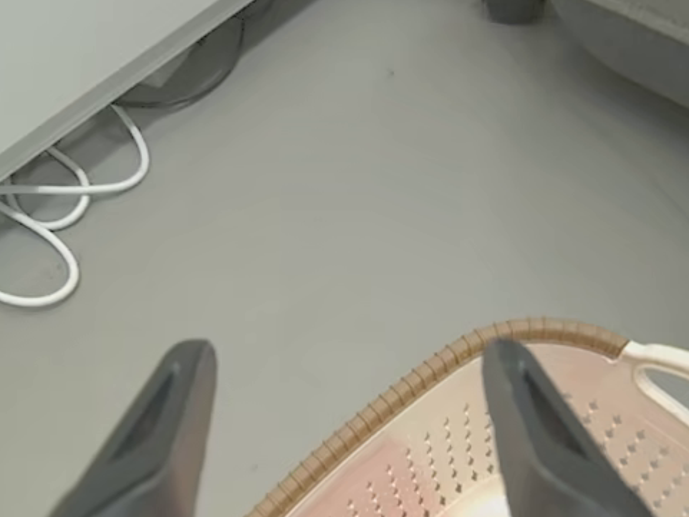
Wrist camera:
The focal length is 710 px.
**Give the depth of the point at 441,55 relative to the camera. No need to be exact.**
Approx. 67 cm.

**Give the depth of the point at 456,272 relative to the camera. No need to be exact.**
Approx. 53 cm.

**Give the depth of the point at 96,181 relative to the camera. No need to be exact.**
Approx. 63 cm.

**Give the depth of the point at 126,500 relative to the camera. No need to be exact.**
Approx. 8 cm.

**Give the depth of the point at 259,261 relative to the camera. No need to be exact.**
Approx. 56 cm.

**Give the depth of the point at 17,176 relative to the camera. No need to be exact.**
Approx. 64 cm.

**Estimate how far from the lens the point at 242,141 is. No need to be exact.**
Approx. 64 cm.

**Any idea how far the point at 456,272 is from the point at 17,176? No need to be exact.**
Approx. 40 cm.

